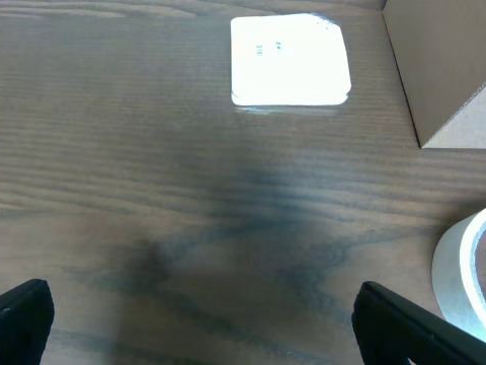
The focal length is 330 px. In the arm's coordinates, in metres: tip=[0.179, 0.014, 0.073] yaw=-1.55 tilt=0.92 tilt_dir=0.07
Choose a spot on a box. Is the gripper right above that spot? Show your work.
Box: at (455, 35)
Where the gripper would land: (207, 320)
Offset right in the picture ≈ 0.142 m
Offset up in the picture ≈ 0.145 m
Picture right, in the arm's axes = (cos(yaw), sin(yaw)) = (cos(-1.55), sin(-1.55)) = (0.021, -1.000)
Picture up, in the arm's axes = (-sin(yaw), cos(yaw)) = (1.000, 0.021)
Move = offset right × picture right + offset up × picture up = 0.142 × (0.021, -1.000) + 0.145 × (1.000, 0.021) = (0.148, -0.139) m
Goal = tip + move = (0.179, 0.014) + (0.148, -0.139) = (0.327, -0.125) m
Distance to move = √(0.148² + (-0.139)²) = 0.203 m
Lined up (within 0.02 m)? 0.203 ≥ 0.02, so no
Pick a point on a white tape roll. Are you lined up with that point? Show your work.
White tape roll: at (468, 314)
Where the gripper would land: (207, 320)
Offset right in the picture ≈ 0.120 m
Offset up in the picture ≈ 0.002 m
Picture right, in the arm's axes = (cos(yaw), sin(yaw)) = (cos(-1.55), sin(-1.55)) = (0.021, -1.000)
Picture up, in the arm's axes = (-sin(yaw), cos(yaw)) = (1.000, 0.021)
Move = offset right × picture right + offset up × picture up = 0.120 × (0.021, -1.000) + 0.002 × (1.000, 0.021) = (0.005, -0.120) m
Goal = tip + move = (0.179, 0.014) + (0.005, -0.120) = (0.184, -0.106) m
Distance to move = √(0.005² + (-0.120)²) = 0.120 m
Lined up (within 0.02 m)? 0.120 ≥ 0.02, so no
